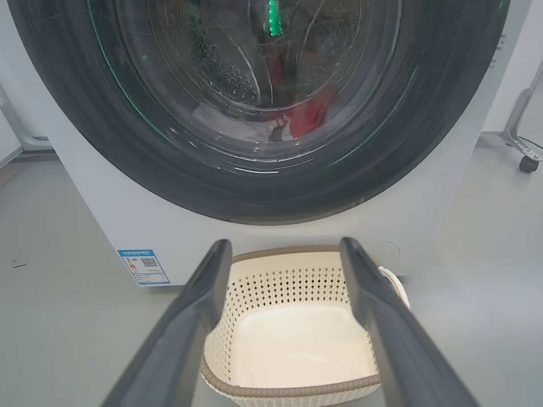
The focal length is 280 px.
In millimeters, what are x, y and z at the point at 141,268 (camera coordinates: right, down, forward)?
(-230, 117, 493)

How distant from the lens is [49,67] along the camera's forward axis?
257mm

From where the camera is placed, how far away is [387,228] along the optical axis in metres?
0.445

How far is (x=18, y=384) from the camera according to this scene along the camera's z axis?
369 millimetres

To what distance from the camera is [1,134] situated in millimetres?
870

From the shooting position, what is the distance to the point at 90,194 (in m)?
0.382

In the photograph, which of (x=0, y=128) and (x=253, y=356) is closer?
(x=253, y=356)

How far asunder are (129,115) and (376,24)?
27.7cm

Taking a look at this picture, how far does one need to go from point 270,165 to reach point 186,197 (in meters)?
0.110

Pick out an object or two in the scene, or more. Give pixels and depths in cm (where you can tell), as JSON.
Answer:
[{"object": "basket", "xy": [286, 390]}, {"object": "blue label", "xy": [143, 267], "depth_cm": 49.2}, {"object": "wheeled stand leg", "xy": [528, 164], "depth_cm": 86.1}, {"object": "washing machine", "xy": [105, 226]}]

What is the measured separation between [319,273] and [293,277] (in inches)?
1.79

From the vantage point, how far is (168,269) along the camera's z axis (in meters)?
0.496

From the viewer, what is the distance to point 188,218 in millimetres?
418

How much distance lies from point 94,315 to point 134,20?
44.6 centimetres

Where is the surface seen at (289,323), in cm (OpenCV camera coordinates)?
(3.2, 20.5, 46.3)

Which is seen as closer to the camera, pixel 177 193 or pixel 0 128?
pixel 177 193

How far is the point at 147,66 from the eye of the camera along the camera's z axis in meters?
0.307

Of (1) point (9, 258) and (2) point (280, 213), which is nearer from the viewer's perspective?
(2) point (280, 213)
